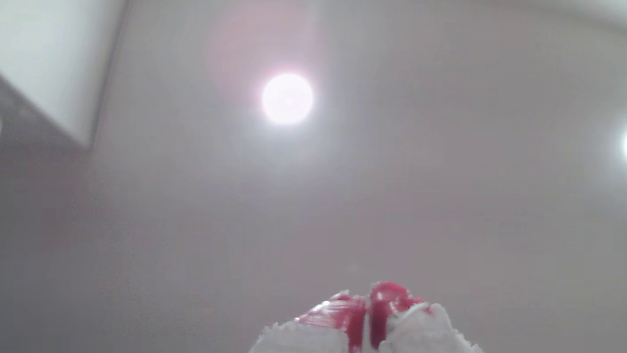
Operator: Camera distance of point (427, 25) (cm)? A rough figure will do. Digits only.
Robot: 128
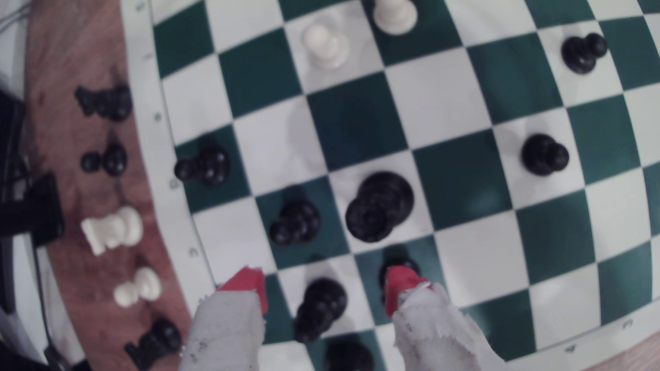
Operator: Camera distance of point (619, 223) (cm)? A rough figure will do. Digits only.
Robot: 16
